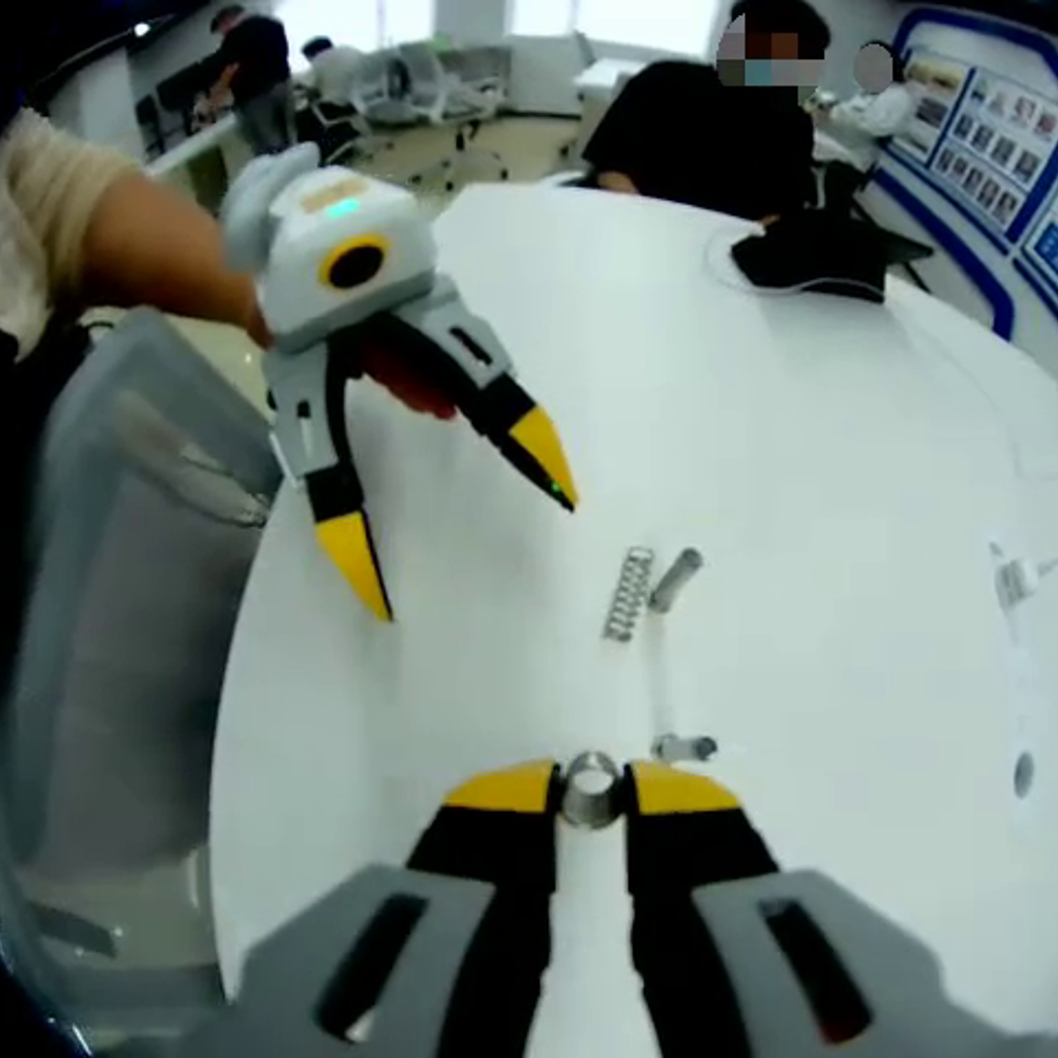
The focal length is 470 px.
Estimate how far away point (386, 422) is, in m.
0.29
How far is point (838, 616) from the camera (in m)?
0.27
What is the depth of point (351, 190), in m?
0.11
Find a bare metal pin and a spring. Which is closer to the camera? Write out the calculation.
Bare metal pin: at (691, 560), depth: about 20.6 cm
Spring: at (633, 585), depth: about 25.5 cm
Compare the depths: 20.6 < 25.5
Answer: bare metal pin
